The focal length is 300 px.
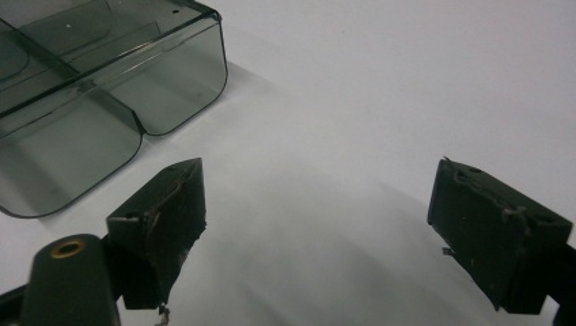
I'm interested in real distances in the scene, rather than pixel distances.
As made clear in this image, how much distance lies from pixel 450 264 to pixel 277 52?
173 mm

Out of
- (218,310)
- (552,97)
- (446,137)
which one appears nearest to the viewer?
(218,310)

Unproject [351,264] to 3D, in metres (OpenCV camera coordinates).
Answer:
(0.026, 0.041, 0.120)

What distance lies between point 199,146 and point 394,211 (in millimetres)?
105

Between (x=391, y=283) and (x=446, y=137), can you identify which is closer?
(x=391, y=283)

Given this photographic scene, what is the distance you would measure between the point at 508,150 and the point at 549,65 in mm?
104

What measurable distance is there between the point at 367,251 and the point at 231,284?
0.06 meters

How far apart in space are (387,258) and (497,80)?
0.521 ft

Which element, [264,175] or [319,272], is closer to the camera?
[319,272]

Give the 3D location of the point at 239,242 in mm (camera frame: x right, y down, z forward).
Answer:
(-20, 34, 125)

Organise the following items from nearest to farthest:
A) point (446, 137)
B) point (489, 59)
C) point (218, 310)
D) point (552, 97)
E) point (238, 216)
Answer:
point (218, 310) < point (238, 216) < point (446, 137) < point (552, 97) < point (489, 59)

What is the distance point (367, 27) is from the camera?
24.3 cm

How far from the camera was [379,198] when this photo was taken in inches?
5.50

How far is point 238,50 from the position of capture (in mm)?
218

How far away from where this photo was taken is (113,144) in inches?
5.70

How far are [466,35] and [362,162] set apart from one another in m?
0.17

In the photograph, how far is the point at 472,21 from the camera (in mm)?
252

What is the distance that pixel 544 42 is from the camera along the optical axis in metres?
0.23

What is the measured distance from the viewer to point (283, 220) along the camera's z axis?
0.432ft

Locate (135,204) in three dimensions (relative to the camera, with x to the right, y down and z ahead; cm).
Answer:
(-3.5, 1.0, 6.7)

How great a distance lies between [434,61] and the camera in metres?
0.21

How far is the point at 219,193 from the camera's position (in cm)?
14.1

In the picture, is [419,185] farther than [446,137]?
No
